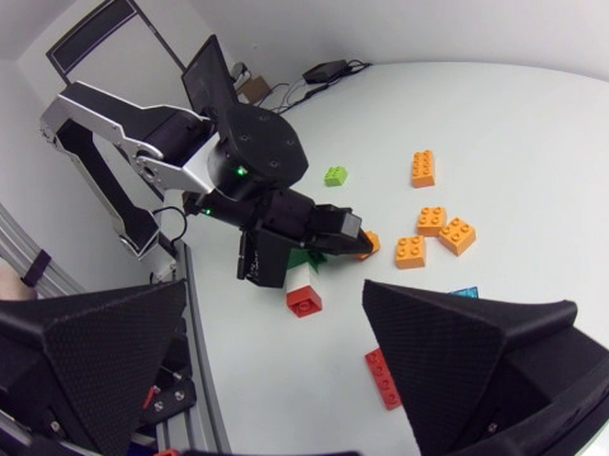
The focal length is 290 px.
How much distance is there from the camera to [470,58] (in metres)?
0.601

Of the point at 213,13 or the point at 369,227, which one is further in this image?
the point at 213,13

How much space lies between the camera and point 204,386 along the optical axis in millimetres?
309

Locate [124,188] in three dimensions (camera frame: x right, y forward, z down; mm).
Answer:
(-1786, 2469, -386)

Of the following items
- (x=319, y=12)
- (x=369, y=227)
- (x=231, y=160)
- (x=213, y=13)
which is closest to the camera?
(x=231, y=160)

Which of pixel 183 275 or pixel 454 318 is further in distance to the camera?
pixel 183 275

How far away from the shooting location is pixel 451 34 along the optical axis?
1.935ft

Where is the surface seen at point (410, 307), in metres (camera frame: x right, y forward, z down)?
(0.033, 0.083, 0.024)

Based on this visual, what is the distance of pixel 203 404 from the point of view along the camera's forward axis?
27.1 cm

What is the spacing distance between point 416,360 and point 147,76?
2867 mm

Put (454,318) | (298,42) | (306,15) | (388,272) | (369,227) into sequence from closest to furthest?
(454,318) → (388,272) → (369,227) → (306,15) → (298,42)

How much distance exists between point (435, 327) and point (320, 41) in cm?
136.9

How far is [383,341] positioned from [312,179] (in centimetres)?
49.4

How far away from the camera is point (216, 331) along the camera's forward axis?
1.303 feet

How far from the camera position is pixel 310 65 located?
138.0cm

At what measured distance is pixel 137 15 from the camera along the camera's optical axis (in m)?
1.746

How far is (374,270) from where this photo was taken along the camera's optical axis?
0.340 meters

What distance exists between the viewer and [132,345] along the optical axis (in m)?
0.065

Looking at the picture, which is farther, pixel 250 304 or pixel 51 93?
pixel 51 93

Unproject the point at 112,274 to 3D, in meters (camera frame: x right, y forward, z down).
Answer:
(-1.207, 1.525, 0.312)

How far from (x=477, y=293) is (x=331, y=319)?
164 millimetres

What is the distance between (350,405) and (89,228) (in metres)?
2.071

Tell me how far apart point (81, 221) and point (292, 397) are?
202.1 centimetres
